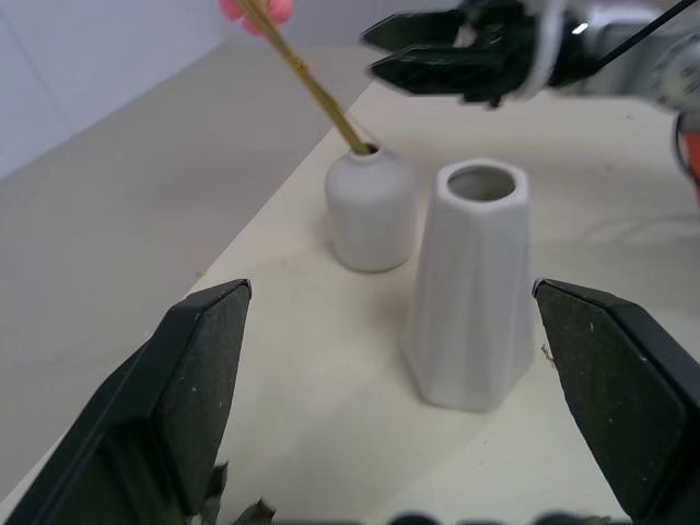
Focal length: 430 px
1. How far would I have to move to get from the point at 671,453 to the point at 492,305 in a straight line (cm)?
15.6 centimetres.
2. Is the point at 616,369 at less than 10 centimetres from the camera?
Yes.
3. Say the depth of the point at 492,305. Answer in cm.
21.4 centimetres.
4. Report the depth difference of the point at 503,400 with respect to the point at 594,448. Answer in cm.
18.5 centimetres.
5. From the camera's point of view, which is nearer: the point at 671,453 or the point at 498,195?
The point at 671,453.
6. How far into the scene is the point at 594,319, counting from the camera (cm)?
7.9 centimetres.
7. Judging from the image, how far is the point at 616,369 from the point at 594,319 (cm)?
1.0 centimetres.
